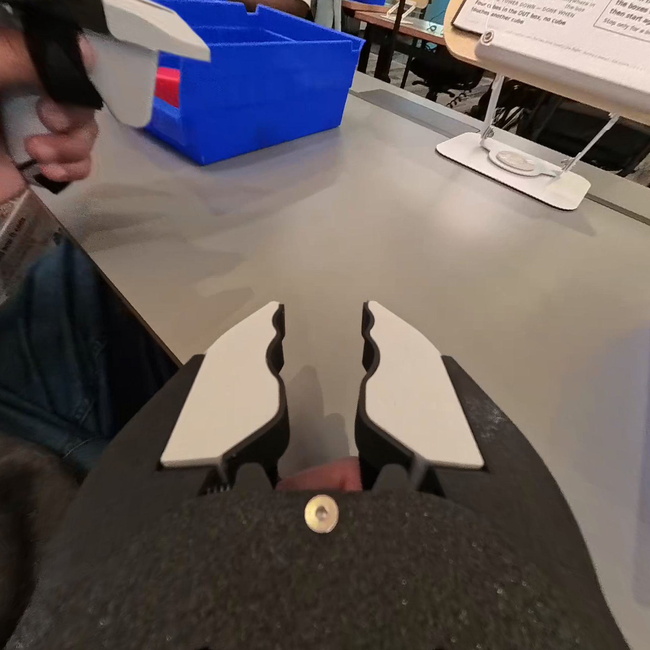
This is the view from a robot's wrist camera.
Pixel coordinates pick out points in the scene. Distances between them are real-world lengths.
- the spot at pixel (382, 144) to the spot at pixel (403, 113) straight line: 0.185 m
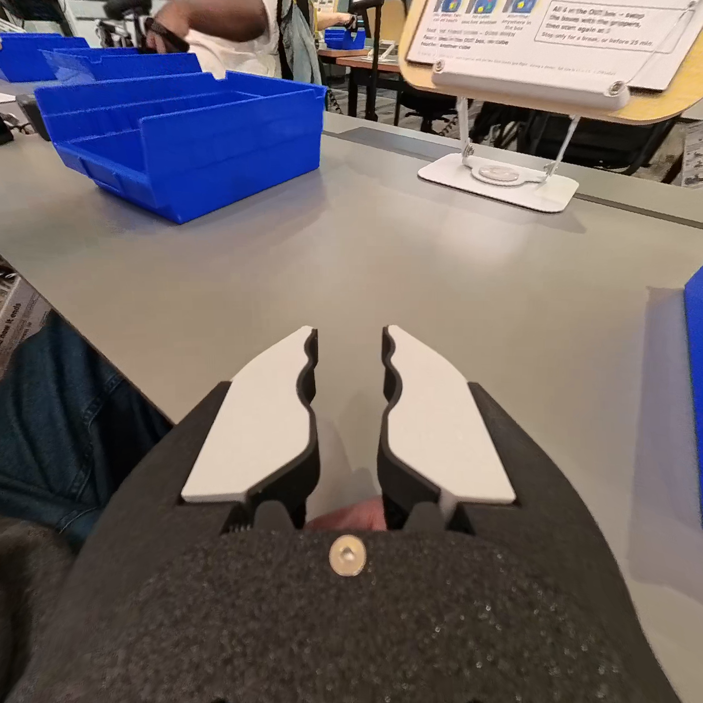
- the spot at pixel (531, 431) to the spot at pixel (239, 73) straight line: 0.658 m
